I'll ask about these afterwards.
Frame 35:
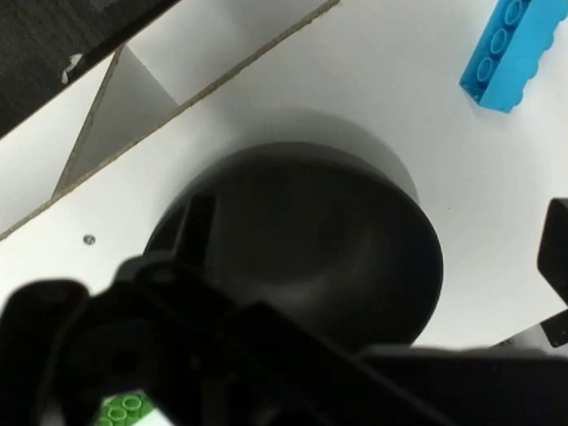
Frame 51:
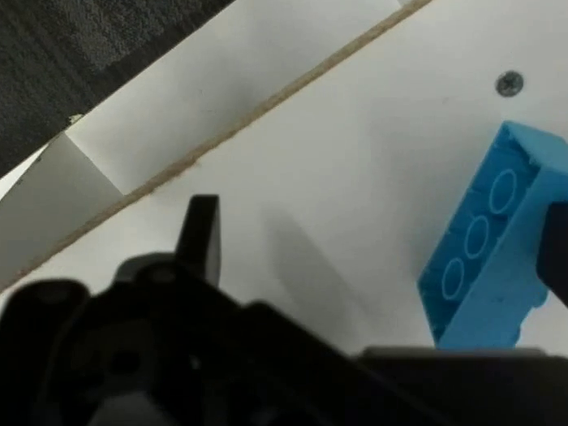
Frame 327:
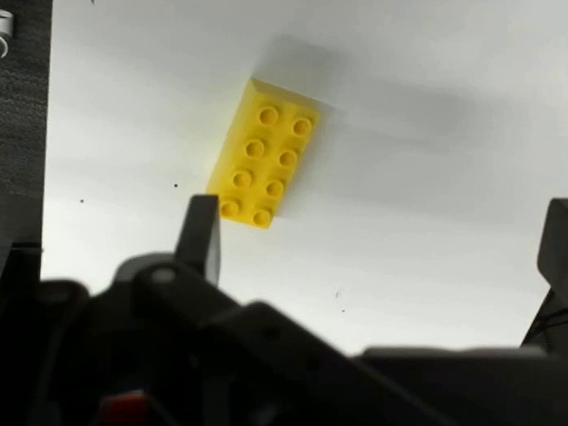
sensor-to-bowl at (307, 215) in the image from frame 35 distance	37.9 cm.
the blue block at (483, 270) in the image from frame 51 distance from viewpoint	16.8 cm.
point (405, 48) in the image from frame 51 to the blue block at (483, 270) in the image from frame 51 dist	6.6 cm.
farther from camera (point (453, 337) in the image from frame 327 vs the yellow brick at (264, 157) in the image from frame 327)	Point (453, 337) in the image from frame 327.
